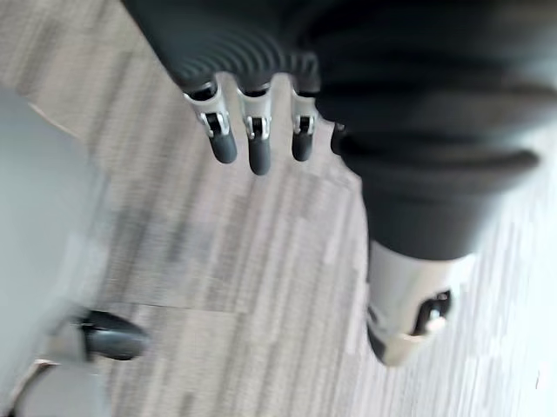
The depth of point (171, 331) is 584 millimetres.
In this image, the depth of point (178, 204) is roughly 590 millimetres.
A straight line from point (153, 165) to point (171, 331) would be 363 millimetres long.
